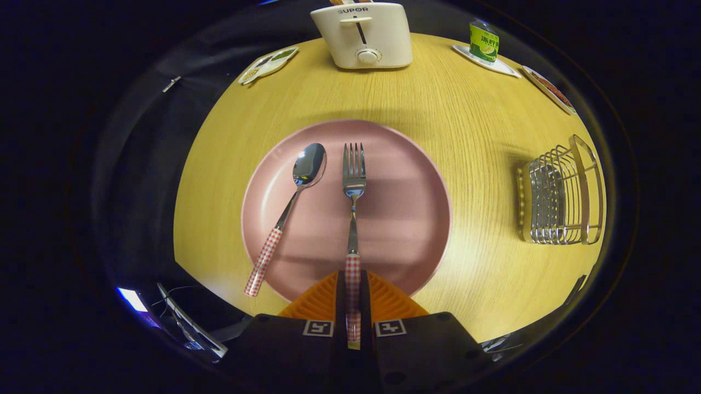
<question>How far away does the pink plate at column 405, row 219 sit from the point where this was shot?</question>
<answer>It's 16.0cm away.</answer>
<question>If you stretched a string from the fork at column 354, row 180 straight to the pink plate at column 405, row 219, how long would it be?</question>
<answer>About 6.4cm.</answer>
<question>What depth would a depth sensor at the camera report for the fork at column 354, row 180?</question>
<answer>Maybe 17.2cm.</answer>
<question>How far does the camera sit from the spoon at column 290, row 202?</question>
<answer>I'd estimate 18.7cm.</answer>
